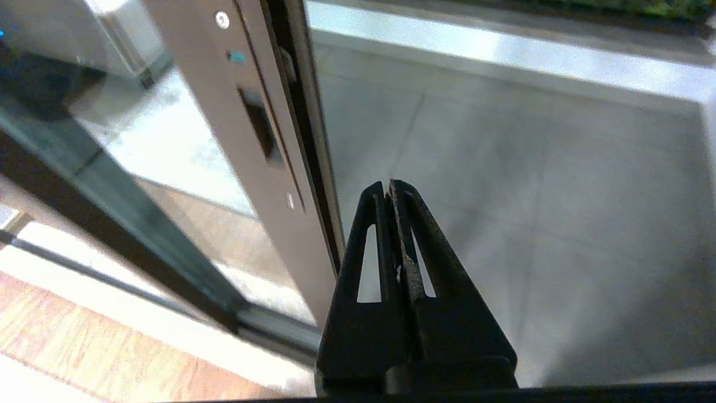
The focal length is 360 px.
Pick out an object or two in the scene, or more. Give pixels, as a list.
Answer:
- stile (263, 139)

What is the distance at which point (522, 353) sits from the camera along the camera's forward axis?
1.12 meters

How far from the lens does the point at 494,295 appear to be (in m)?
1.20

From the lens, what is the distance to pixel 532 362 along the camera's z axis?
1104 mm

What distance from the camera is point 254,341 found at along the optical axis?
3.990ft

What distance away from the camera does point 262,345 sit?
1206 millimetres
